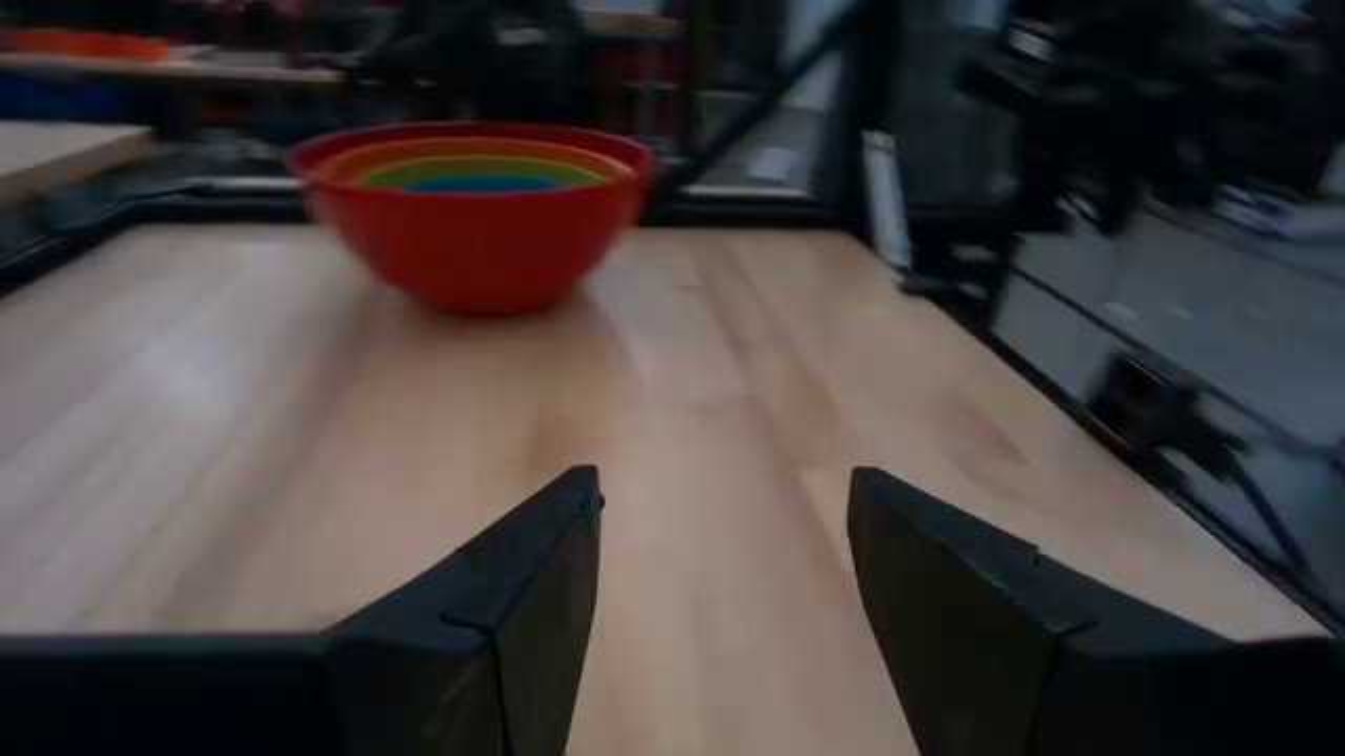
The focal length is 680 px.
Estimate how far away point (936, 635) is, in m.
0.080
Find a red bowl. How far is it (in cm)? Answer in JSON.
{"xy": [473, 211], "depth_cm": 41.5}
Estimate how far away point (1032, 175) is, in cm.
76.7
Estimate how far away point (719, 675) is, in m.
0.254
